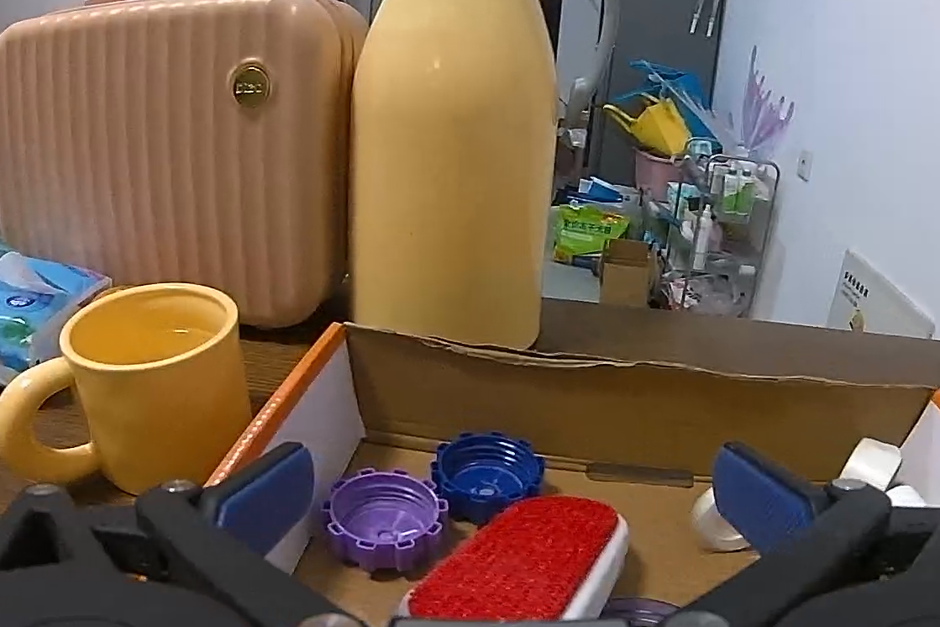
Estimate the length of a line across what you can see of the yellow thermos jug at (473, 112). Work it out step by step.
Physical size ~ 13.2 cm
Endpoints: (353, 91), (556, 127)
Size in the image = sqrt((556 - 353)**2 + (127 - 91)**2) = 206 px
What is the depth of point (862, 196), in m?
1.336
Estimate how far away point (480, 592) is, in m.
0.178
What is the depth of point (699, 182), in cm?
199.3
